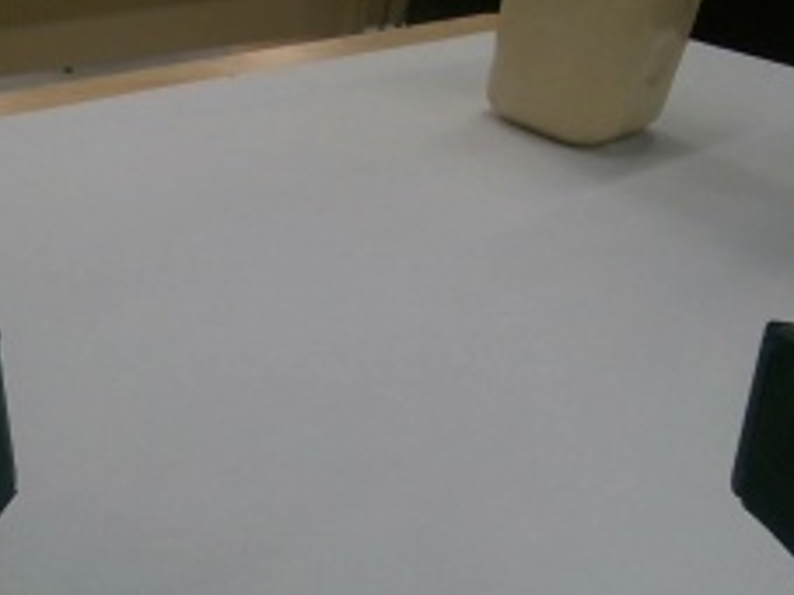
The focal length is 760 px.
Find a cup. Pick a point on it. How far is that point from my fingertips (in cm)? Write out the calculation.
Where the fingertips would meet: pixel (361, 353), depth ≈ 11.2 cm
Cup: pixel (603, 26), depth ≈ 37.9 cm
Forward = object depth - fingertip depth = 37.9 - 11.2 = 26.7 cm
Right of the fingertips ≈ 14.5 cm
Down from the fingertips ≈ -15.9 cm
Distance = √(forward² + right² + down²) = √(26.7² + 14.5² + (-15.9)²) = 34.3 cm
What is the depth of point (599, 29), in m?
0.38
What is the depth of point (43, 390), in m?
0.23
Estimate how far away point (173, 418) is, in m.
0.23
